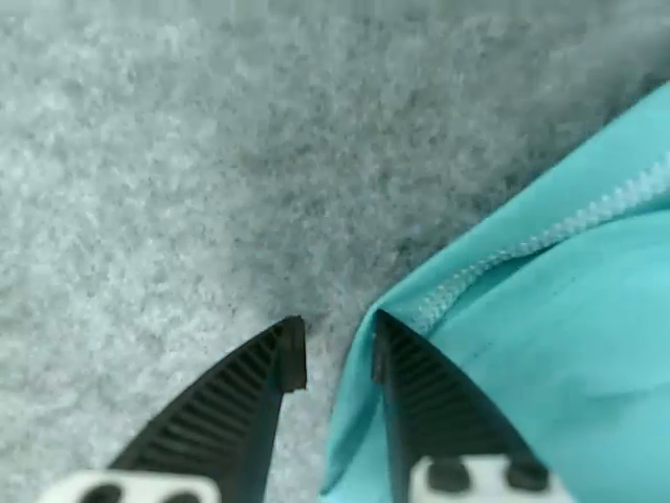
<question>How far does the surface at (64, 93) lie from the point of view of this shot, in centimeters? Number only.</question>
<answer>10.8</answer>
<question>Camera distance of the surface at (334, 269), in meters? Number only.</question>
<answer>0.120</answer>
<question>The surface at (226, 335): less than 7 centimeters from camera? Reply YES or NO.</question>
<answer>NO.</answer>
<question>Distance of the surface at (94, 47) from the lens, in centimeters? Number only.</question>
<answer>10.6</answer>
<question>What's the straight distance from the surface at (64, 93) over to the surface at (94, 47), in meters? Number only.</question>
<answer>0.013</answer>
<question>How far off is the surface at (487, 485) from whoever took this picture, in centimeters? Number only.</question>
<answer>7.3</answer>
